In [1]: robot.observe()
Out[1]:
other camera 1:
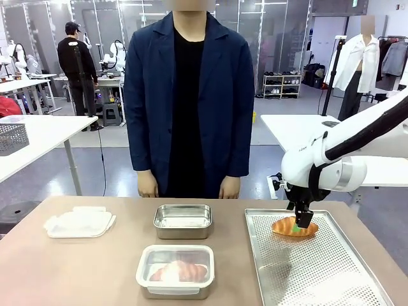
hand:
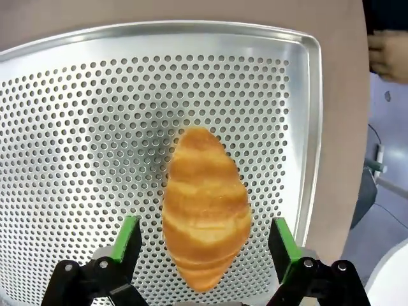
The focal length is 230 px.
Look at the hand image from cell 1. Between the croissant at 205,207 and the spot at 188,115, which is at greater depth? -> the spot at 188,115
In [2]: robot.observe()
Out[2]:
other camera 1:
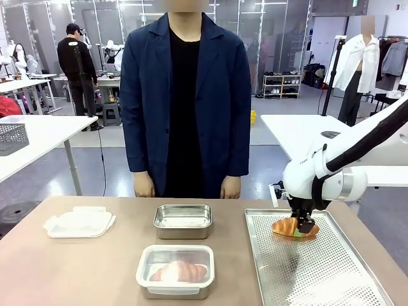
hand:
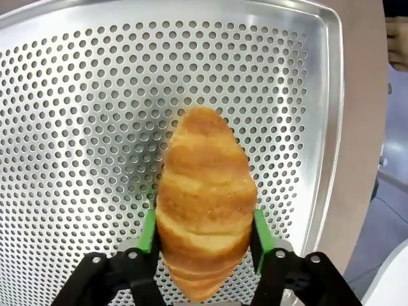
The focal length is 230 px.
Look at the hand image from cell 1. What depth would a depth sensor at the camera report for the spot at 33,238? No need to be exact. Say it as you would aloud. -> seventeen centimetres
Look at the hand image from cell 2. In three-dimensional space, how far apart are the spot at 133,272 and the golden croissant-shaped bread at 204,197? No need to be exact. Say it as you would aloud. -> five centimetres
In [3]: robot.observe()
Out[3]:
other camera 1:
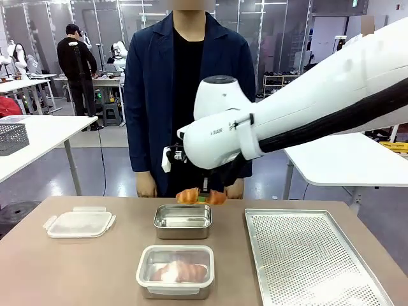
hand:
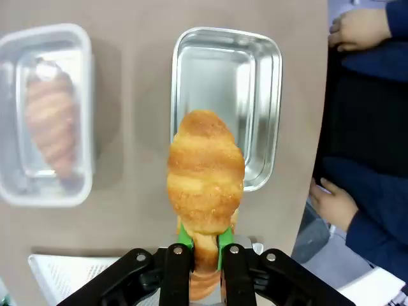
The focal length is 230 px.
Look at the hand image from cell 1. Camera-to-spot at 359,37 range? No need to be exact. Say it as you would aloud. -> eighteen centimetres
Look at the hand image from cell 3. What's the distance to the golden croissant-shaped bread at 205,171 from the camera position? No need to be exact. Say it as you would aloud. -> eleven centimetres
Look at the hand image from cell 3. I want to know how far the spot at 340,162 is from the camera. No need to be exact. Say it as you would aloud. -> forty-one centimetres
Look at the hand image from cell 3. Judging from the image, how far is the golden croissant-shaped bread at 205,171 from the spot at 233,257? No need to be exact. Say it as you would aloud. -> four centimetres
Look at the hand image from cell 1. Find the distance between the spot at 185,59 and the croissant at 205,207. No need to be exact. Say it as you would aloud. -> eleven centimetres
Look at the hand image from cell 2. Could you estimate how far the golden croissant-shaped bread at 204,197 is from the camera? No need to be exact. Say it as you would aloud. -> eleven centimetres
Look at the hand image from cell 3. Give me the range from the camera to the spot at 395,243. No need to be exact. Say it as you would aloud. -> twenty-nine centimetres
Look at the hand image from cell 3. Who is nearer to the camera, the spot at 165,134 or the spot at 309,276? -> the spot at 309,276
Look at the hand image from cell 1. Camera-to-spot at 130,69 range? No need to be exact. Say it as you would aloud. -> sixteen centimetres
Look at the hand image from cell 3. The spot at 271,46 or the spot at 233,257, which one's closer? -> the spot at 233,257
